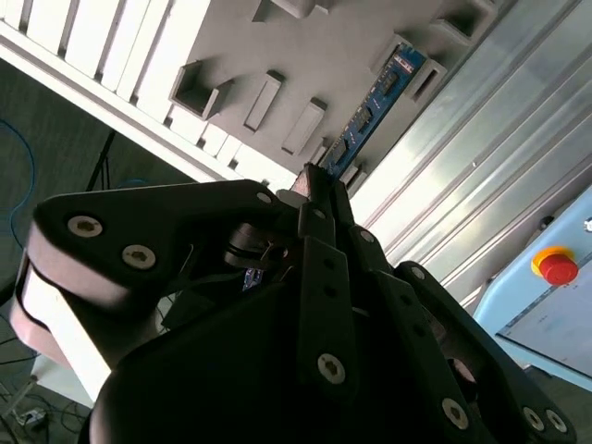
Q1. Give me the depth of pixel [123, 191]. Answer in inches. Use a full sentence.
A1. Pixel [123, 191] has a depth from the camera of 3.5 inches.

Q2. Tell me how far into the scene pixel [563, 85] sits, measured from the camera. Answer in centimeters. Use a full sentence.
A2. Pixel [563, 85] lies at roughly 31.4 centimeters from the camera.

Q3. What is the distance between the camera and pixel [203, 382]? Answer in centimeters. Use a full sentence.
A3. The z-distance from the camera to pixel [203, 382] is 6.1 centimeters.

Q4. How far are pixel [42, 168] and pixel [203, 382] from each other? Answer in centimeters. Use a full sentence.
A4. The Euclidean distance from pixel [42, 168] to pixel [203, 382] measures 166.9 centimeters.

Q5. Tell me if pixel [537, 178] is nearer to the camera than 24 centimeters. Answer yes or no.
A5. No

